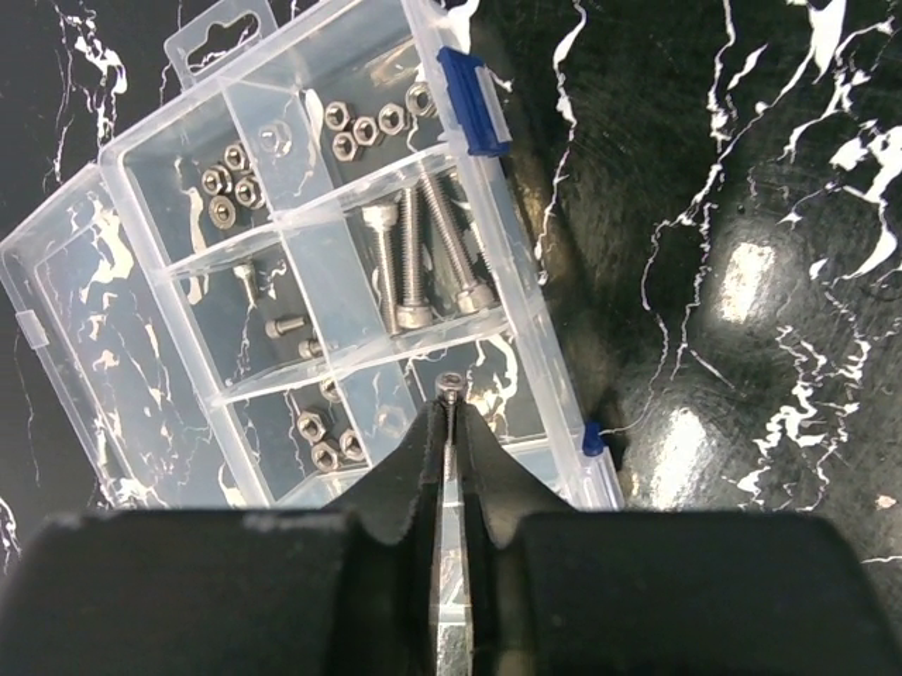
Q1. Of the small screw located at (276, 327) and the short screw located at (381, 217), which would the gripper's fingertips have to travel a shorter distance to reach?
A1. the short screw

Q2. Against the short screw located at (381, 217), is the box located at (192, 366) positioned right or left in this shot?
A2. left

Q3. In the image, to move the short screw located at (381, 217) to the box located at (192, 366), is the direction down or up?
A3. down

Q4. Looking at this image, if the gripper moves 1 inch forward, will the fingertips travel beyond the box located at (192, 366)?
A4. no

